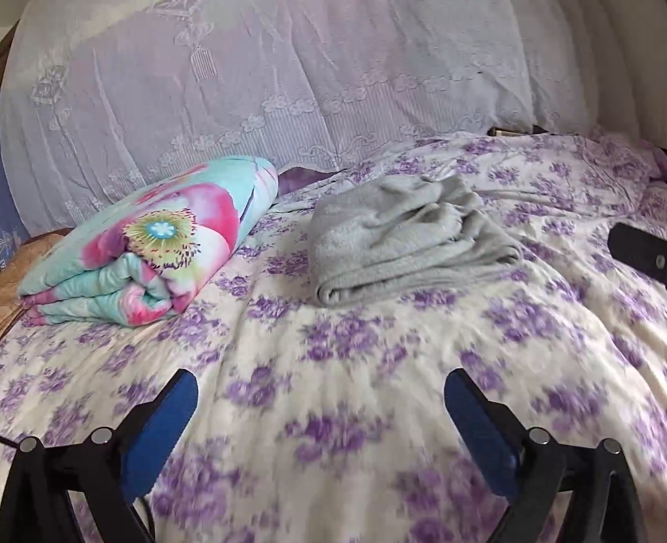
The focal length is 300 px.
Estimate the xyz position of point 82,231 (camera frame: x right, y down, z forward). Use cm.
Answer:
(-45.0, -8.1, 40.6)

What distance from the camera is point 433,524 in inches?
4.14

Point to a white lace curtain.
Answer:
(274, 89)

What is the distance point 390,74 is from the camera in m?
0.509

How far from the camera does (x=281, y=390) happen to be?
20.6cm

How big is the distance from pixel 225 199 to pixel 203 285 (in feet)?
0.478

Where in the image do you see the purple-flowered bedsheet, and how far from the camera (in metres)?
(348, 409), 0.185 metres

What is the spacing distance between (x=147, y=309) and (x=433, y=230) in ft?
1.032

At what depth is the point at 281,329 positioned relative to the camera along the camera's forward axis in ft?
0.888

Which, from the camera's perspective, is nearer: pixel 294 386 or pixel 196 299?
pixel 294 386

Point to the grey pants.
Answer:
(409, 241)

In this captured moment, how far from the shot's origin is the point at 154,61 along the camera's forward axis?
0.479m

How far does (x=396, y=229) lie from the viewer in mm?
313

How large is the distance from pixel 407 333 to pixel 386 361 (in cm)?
3.5

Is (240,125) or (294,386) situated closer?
(294,386)

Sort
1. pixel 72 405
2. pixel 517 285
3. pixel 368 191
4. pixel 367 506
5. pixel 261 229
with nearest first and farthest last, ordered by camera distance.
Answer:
1. pixel 367 506
2. pixel 72 405
3. pixel 517 285
4. pixel 368 191
5. pixel 261 229

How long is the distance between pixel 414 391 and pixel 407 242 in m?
0.151

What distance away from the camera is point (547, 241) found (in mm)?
345

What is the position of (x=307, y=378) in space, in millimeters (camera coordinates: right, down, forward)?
(-19, 79, 214)

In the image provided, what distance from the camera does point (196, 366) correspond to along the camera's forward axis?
227 mm
